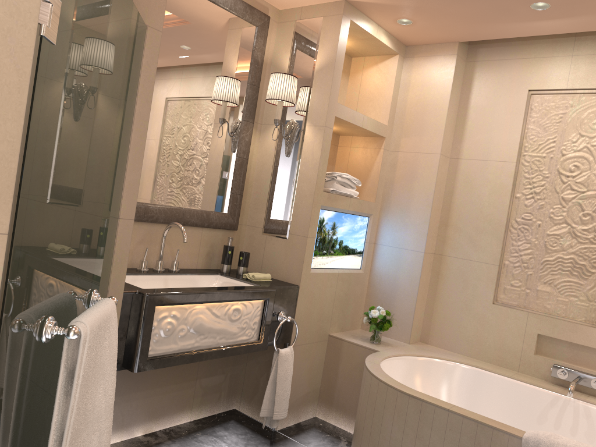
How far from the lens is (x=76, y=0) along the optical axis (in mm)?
2593

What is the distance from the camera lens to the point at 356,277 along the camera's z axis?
3.43 meters

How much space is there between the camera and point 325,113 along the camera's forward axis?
2942 mm

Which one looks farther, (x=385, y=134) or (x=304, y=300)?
(x=385, y=134)

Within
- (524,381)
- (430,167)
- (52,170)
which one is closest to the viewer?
(52,170)

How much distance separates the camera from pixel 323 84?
9.74 ft

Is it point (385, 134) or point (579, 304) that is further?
point (385, 134)

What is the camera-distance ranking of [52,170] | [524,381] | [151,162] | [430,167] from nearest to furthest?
[52,170] < [151,162] < [524,381] < [430,167]

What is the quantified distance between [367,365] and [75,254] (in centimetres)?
153

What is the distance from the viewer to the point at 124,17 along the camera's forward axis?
2.50 metres

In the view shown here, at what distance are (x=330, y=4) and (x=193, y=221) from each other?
4.84ft

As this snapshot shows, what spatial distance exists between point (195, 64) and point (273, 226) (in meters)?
1.02

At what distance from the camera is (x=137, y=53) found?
2.48 m

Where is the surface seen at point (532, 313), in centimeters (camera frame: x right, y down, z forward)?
(138, 53, 304)

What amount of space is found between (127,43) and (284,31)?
3.52 ft

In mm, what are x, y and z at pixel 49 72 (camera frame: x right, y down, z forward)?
(-1239, -752, 2570)

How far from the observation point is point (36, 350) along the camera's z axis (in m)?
2.05

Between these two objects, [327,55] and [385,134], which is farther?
[385,134]

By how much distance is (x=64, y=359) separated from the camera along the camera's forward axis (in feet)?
3.83

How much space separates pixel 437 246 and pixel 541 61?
4.23 ft

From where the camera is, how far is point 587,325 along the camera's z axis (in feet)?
9.40

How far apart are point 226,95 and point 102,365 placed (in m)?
1.95

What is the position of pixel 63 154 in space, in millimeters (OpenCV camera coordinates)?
(-1090, -321, 2401)
